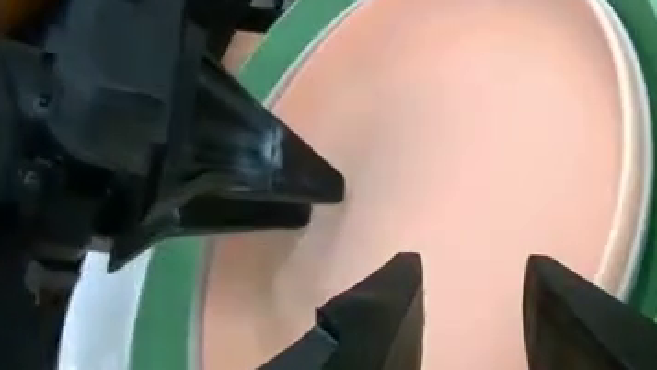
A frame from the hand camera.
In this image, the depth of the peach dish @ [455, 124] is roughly twenty-three centimetres.
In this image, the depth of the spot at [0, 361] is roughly seventeen centimetres.
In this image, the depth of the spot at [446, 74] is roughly twenty-four centimetres.
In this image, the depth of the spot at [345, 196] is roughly twenty-six centimetres.
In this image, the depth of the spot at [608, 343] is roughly seven centimetres.
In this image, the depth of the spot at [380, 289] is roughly nine centimetres.
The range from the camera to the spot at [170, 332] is twenty-seven centimetres.
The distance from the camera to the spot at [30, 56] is nineteen centimetres.
